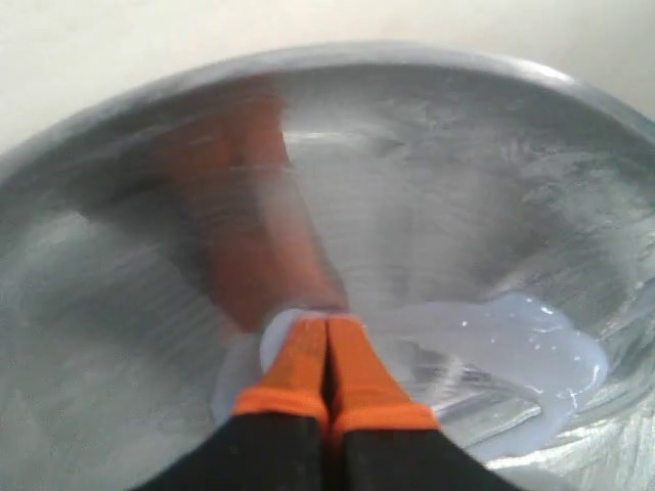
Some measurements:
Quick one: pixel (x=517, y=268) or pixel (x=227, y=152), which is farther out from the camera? Pixel (x=517, y=268)
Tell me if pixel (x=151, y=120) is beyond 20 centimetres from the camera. No
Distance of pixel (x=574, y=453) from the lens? 15.6 centimetres
